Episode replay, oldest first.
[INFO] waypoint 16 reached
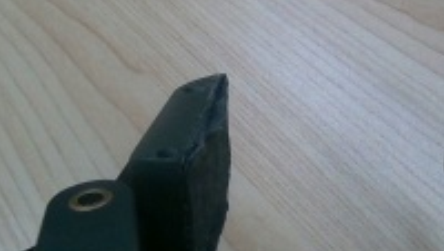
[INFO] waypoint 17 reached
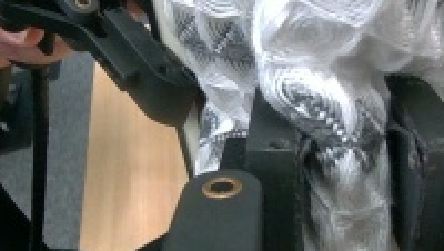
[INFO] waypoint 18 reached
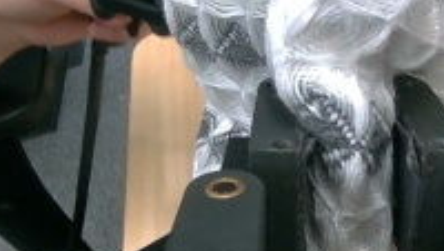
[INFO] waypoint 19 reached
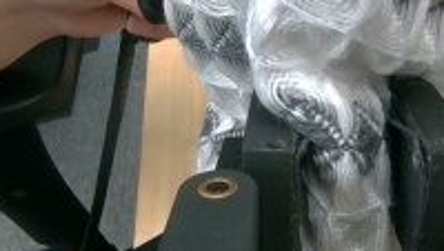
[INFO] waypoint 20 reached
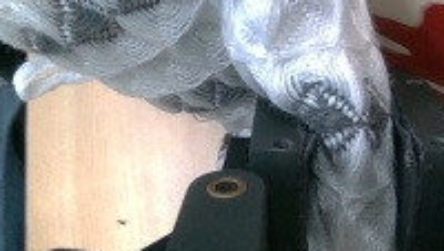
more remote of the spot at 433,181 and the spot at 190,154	The spot at 190,154
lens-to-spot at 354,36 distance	74 mm
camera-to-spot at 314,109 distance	75 mm
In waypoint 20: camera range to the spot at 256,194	69 mm
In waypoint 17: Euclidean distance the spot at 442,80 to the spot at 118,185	350 mm
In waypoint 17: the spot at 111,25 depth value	165 mm
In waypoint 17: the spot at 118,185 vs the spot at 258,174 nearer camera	The spot at 258,174
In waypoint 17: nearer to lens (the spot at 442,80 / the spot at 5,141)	The spot at 442,80
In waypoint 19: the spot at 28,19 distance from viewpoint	286 mm
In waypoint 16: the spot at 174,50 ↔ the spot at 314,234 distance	93 mm
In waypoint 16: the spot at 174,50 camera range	201 mm
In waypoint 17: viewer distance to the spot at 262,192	69 mm
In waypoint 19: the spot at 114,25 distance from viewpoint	284 mm
